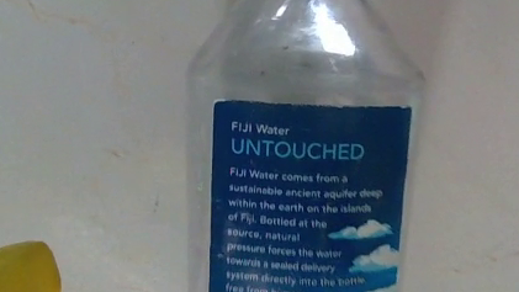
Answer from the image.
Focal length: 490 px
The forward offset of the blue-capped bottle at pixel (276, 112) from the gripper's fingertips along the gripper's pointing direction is 0.019 m.
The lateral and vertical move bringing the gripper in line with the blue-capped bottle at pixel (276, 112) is 0.004 m left and 0.023 m up.
